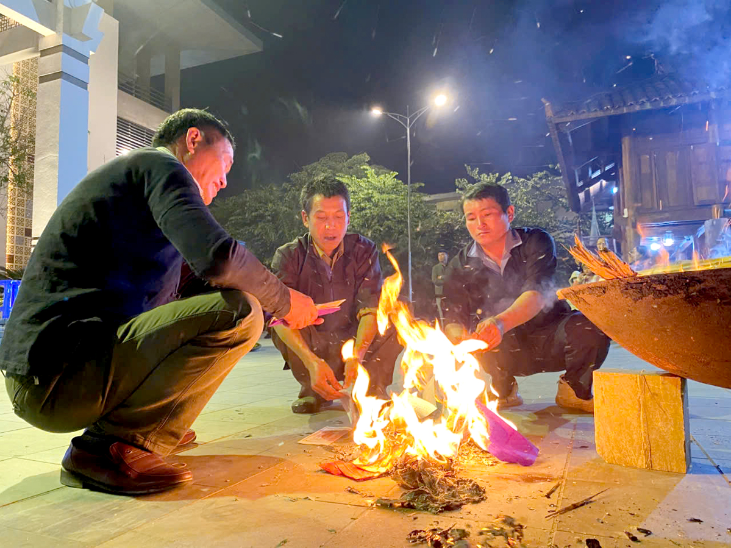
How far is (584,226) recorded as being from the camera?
22.8 meters

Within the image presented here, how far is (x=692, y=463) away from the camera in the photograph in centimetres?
229

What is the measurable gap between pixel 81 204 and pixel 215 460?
132 cm

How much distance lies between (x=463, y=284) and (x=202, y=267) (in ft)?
8.05

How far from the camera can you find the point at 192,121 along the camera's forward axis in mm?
2456

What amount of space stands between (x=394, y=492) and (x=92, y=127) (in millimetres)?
14811

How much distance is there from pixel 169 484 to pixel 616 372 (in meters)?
2.00

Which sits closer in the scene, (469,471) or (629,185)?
(469,471)

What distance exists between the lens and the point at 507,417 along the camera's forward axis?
3450 millimetres

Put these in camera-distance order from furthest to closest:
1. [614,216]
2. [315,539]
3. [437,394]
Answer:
[614,216] > [437,394] > [315,539]

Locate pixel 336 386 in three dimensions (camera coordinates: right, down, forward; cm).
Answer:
(-18, 69, 311)

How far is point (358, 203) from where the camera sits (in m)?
22.6

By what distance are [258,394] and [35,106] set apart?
12.6 metres

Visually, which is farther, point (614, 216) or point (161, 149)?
point (614, 216)

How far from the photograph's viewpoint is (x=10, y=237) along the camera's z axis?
42.6ft

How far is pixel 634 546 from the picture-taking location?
4.79 feet

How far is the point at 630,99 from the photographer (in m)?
9.61

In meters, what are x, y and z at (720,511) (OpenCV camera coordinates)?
(1.20, 0.80, 1.72)

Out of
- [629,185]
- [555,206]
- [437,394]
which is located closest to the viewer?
[437,394]

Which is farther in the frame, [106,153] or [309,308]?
[106,153]

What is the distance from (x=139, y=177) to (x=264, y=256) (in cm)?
2031

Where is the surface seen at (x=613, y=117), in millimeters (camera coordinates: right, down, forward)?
(5238, -3308, 10722)

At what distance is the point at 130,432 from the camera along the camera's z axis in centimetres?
205
